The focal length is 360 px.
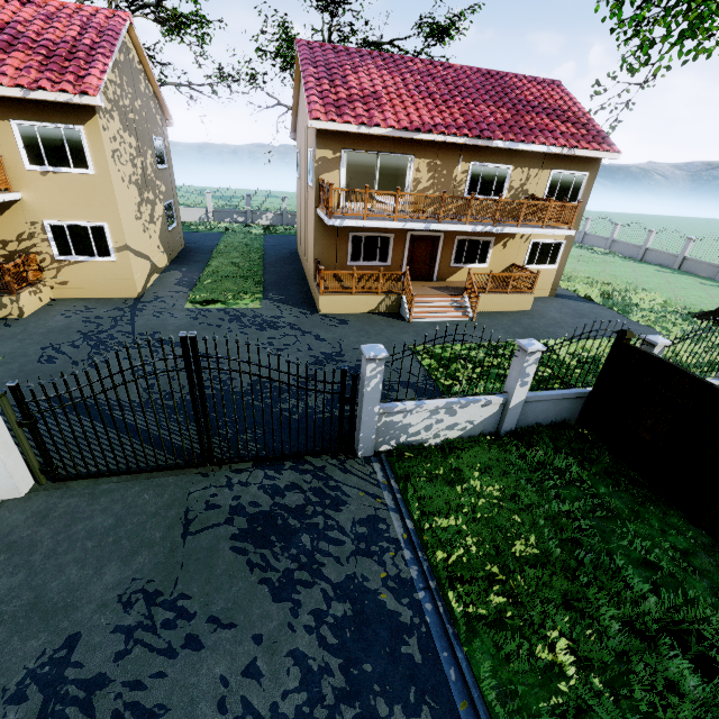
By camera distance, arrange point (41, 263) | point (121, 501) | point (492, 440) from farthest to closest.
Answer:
point (41, 263) → point (492, 440) → point (121, 501)

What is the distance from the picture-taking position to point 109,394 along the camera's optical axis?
8984 millimetres

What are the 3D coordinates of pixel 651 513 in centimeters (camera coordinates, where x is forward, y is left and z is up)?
(661, -536, -284)

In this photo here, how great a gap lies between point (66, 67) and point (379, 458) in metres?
15.6

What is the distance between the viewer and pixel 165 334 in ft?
39.7

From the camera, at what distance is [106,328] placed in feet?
39.8

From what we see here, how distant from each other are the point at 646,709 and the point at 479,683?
1897 mm

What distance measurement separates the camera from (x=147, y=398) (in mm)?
8977

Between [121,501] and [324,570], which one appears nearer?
[324,570]

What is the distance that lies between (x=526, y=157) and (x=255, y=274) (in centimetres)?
1370

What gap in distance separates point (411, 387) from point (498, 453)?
316 centimetres

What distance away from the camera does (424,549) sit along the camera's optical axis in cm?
599

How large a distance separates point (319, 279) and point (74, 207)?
29.6 feet

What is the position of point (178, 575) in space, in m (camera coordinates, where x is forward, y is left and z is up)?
(5.27, 2.66, -3.17)

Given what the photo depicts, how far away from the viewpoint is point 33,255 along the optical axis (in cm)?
1309

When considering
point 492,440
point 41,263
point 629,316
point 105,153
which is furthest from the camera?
point 629,316

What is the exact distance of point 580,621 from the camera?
493 cm

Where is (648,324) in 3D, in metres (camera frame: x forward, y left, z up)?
(16.61, -13.37, 1.63)

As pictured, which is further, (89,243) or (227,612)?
(89,243)

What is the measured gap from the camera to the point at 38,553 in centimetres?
541

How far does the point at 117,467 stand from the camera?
676 centimetres

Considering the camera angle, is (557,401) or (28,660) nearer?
(28,660)

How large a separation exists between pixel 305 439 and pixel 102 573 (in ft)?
13.2
